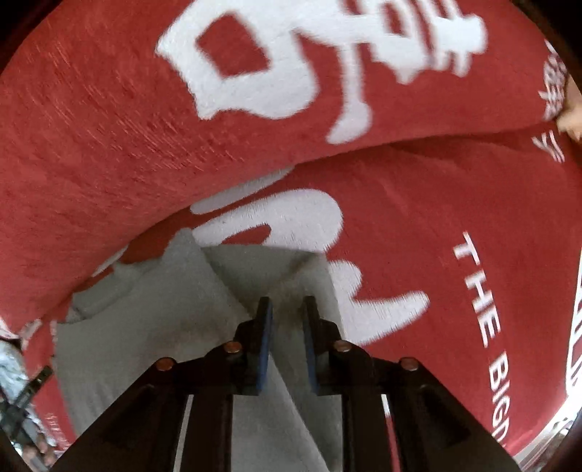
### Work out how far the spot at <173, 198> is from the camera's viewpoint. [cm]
The camera is 12.9 centimeters from the spot at <173, 198>.

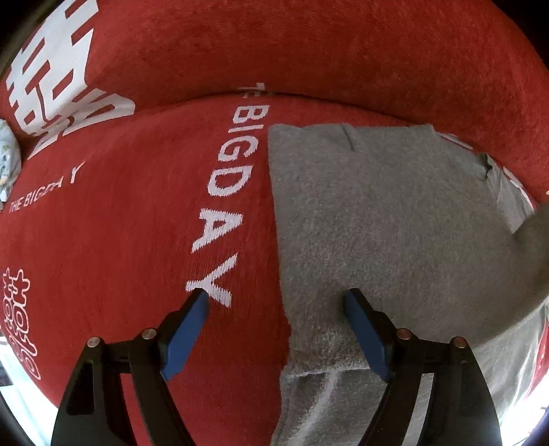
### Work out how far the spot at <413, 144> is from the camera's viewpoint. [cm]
The camera is 15.8 centimeters from the spot at <413, 144>.

